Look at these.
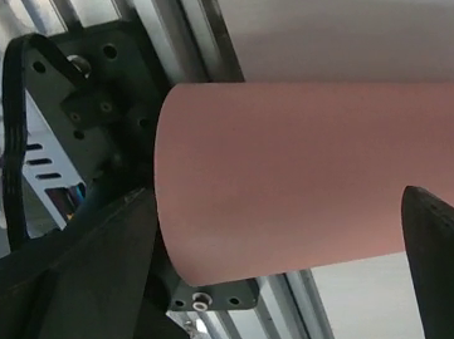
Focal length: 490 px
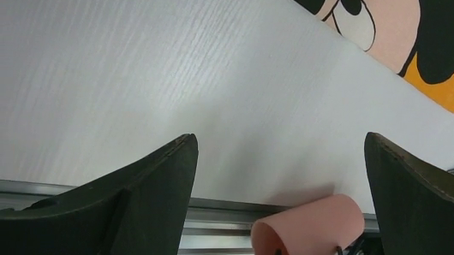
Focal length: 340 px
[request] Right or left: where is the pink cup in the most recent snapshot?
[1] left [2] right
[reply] 2
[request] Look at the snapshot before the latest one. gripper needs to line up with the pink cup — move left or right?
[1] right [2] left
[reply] 1
